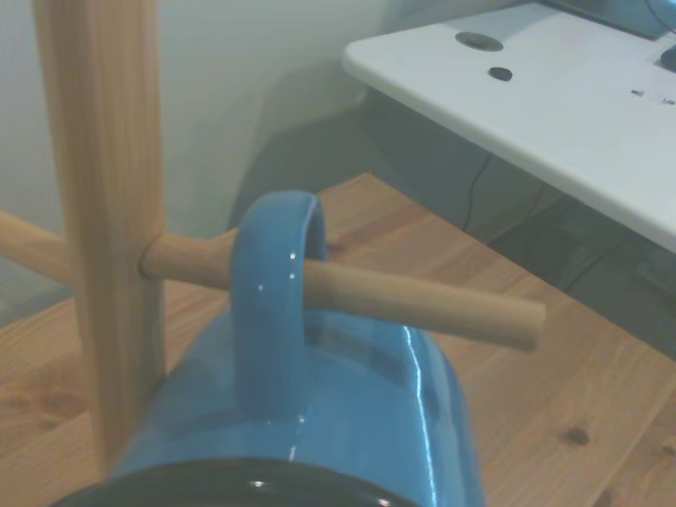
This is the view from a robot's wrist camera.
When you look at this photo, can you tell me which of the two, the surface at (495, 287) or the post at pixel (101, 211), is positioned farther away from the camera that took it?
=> The surface at (495, 287) is deeper.
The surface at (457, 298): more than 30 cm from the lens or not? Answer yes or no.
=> No.
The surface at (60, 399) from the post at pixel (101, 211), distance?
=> Close to 28.4 cm.
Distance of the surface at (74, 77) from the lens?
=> About 10.9 cm.
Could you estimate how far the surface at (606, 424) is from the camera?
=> It's roughly 42.1 cm from the lens.
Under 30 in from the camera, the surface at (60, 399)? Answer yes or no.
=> Yes.
